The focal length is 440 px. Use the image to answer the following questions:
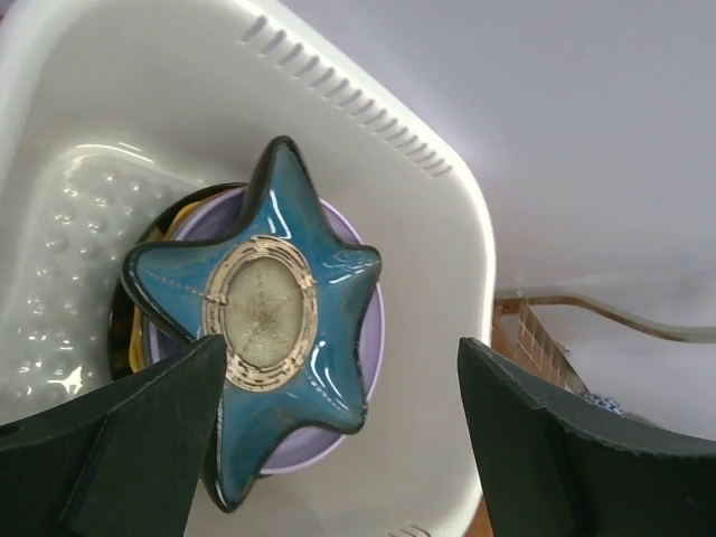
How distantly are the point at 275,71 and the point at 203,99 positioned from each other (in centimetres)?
5.0

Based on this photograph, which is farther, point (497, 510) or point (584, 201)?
point (584, 201)

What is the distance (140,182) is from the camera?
0.997 feet

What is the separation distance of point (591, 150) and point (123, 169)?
33.4 cm

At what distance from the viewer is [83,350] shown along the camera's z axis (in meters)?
0.267

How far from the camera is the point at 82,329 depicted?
0.880 feet

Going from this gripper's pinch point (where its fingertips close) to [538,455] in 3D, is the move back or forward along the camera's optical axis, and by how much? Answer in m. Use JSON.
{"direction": "back", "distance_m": 0.067}

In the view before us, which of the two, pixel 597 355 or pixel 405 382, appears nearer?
pixel 405 382

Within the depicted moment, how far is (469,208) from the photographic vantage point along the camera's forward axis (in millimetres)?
364

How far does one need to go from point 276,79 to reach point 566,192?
266 millimetres

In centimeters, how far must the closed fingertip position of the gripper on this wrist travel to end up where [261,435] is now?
13.9

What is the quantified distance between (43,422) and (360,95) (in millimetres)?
239

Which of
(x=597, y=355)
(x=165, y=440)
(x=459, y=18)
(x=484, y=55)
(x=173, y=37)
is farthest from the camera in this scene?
(x=597, y=355)

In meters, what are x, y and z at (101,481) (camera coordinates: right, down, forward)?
(-0.047, 0.037, 0.076)

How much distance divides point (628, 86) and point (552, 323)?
0.593 metres

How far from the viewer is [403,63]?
26.8 centimetres

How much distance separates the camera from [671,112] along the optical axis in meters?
0.273

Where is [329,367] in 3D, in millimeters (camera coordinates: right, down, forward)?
(-27, 72, 329)

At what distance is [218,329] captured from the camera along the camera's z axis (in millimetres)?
259

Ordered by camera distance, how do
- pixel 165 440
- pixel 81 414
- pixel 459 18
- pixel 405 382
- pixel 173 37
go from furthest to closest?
pixel 405 382, pixel 459 18, pixel 173 37, pixel 165 440, pixel 81 414

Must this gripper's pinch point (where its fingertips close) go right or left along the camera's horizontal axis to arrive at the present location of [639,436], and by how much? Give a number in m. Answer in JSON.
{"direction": "right", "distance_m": 0.051}

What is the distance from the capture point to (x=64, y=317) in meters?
0.262

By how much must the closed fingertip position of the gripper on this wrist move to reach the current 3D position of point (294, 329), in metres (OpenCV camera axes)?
(-0.043, 0.017, 0.167)

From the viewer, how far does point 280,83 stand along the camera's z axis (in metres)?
0.251

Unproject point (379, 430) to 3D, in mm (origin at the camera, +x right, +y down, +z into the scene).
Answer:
(13, 138, 381)

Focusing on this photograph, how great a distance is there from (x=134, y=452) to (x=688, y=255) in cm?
55.1

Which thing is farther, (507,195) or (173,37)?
(507,195)
